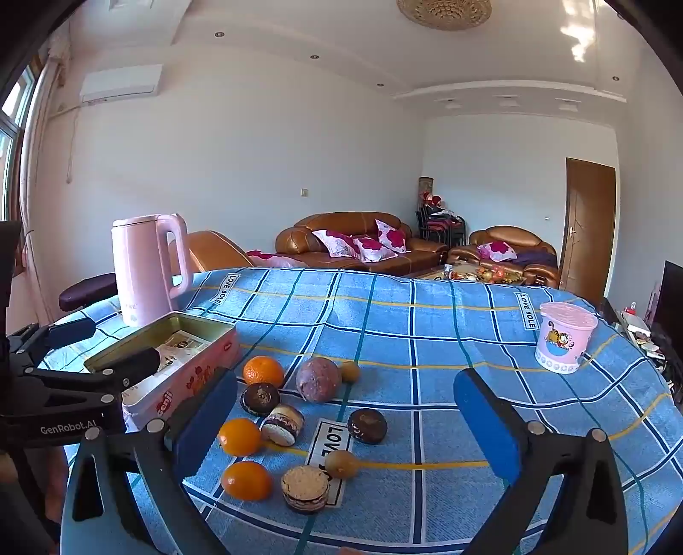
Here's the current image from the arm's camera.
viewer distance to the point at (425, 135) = 158.2 in
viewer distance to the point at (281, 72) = 83.5 in
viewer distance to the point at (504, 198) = 133.0 in
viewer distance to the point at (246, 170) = 89.8 in
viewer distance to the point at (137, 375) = 4.4 in
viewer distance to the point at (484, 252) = 119.7 in
